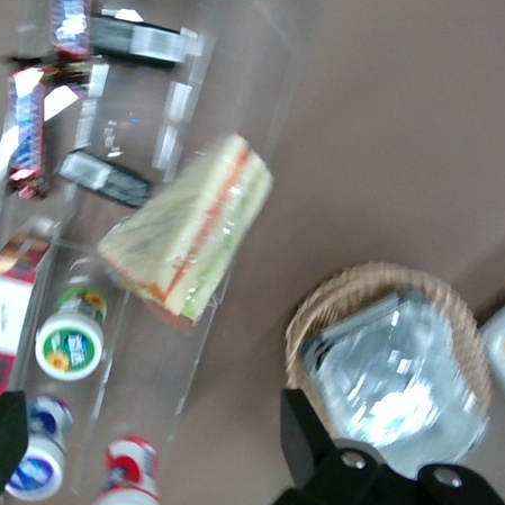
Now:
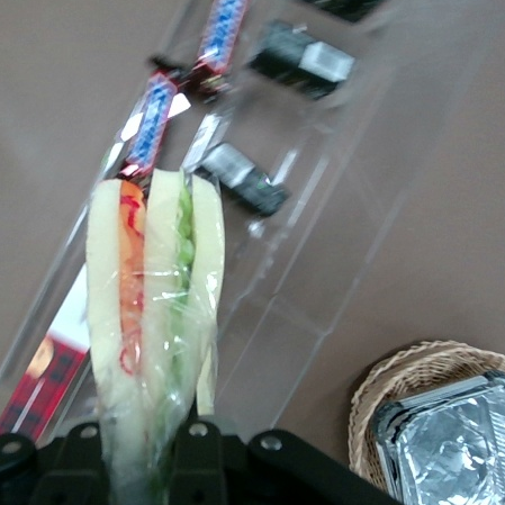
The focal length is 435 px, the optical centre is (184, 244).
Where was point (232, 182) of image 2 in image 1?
[93, 186]
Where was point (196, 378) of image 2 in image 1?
moved
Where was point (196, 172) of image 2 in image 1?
[63, 179]
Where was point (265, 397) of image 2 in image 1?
[208, 345]
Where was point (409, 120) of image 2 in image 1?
[297, 54]
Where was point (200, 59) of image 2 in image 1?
[54, 44]
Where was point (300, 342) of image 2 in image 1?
[230, 291]
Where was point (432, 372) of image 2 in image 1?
[359, 294]
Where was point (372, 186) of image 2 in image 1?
[271, 130]
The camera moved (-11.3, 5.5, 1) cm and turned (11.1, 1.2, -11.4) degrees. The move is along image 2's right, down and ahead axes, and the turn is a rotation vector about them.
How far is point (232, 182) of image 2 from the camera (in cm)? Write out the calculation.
In image 1: (93, 186)
Lens distortion: small
With the camera's turn undone = (93, 186) rotated by (-11.1, -1.2, 11.4) degrees = (89, 252)
Disparity in x = 89 − 232 = -143 px
Pixels from centre = 89 − 184 = -95 px
Depth = (focal length × move right − pixels from centre × move ahead) / disparity = (435 × (-11.3) − (-95) × 1) / (-143) = (-4915.5 − (-95)) / (-143) = -4820.5 / (-143) = 33.7 cm
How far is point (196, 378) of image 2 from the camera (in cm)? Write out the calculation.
In image 1: it moved, so can't triangulate
Depth ≈ 12.7 cm
